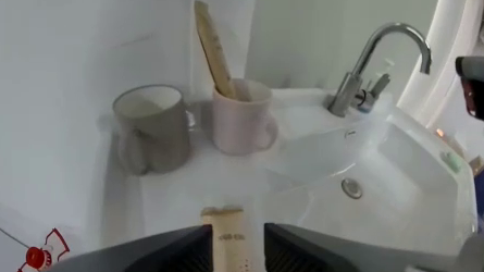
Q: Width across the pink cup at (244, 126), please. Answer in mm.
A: 80
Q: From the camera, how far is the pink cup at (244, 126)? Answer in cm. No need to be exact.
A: 21
